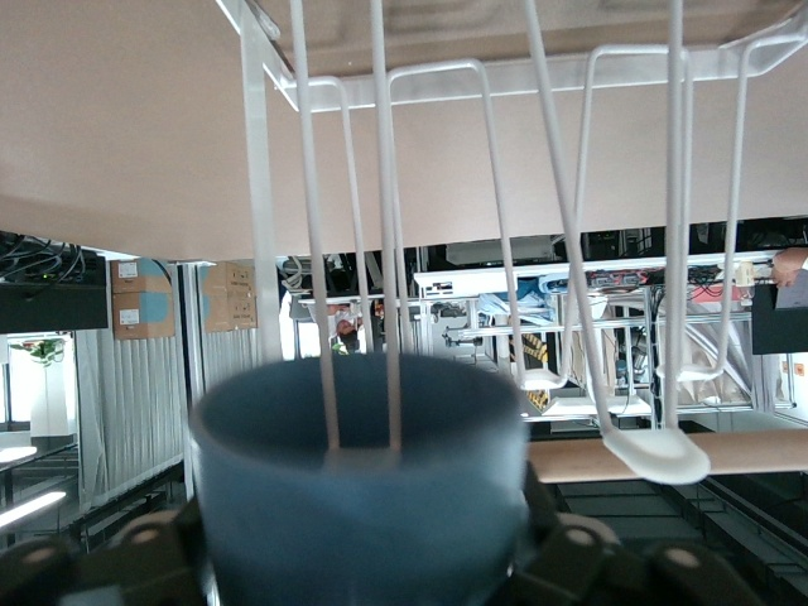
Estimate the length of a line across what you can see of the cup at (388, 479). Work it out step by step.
Actual span: about 6.7 cm
Opposite edges: (197, 479), (523, 479)
Span in pixels = 523 - 197 = 326 px
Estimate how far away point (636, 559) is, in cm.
10.8
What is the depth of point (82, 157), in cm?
32.4
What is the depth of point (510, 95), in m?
0.27
